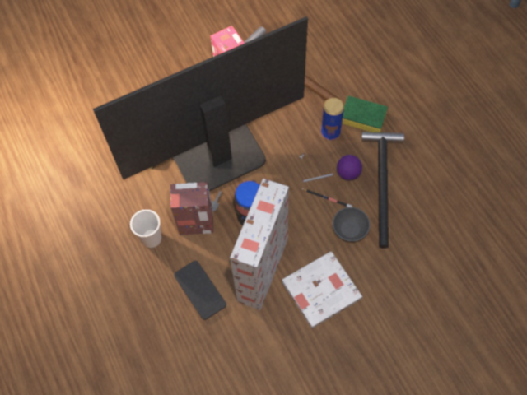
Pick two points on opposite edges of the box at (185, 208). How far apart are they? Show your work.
Actual size ~ 9.5 cm
Opposite edges: (171, 209), (212, 207)
Apparent size = sqrt((212 - 171)**2 + (209 - 207)**2) = 41 px
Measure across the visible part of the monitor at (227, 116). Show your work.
Actual size ~ 51.3 cm
Opposite edges: (116, 165), (304, 83)
Apparent size = sqrt((304 - 116)**2 + (165 - 83)**2) = 205 px
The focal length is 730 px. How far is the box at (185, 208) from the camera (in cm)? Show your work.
Depth = focal length * actual size / apparent size = 730 * 9.5 / 41 = 169.1 cm
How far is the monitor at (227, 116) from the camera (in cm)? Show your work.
Depth = focal length * actual size / apparent size = 730 * 51.3 / 205 = 182.7 cm
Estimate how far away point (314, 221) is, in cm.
186.6
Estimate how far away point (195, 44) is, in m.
2.117
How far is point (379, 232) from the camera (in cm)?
183.0
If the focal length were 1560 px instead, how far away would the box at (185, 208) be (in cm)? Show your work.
Depth = focal length * actual size / apparent size = 1560 * 9.5 / 41 = 361.5 cm
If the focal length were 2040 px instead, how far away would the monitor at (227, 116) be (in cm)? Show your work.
Depth = focal length * actual size / apparent size = 2040 * 51.3 / 205 = 510.5 cm
